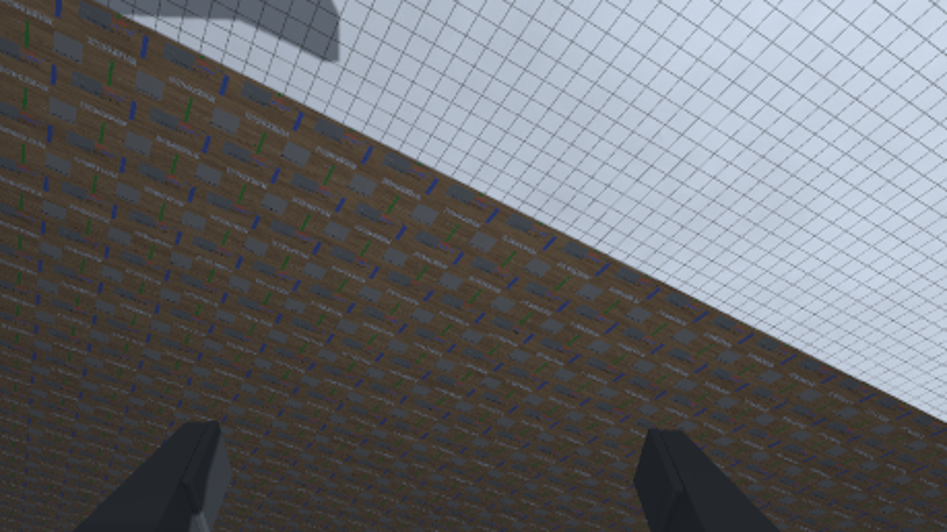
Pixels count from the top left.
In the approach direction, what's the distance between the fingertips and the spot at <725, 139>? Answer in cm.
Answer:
17.6 cm
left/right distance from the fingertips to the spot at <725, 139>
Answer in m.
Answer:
right 0.141 m
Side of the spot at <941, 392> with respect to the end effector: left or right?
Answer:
right
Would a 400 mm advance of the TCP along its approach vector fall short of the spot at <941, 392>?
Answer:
no
